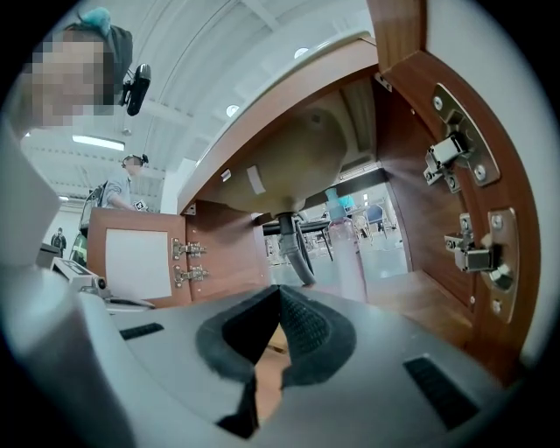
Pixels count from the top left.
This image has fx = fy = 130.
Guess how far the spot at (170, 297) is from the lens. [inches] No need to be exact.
It's roughly 10 inches from the lens.

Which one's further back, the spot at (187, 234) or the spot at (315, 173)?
The spot at (187, 234) is more distant.

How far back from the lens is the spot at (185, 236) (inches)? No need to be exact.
About 14 inches.

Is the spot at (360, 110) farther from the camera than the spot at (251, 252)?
Nope

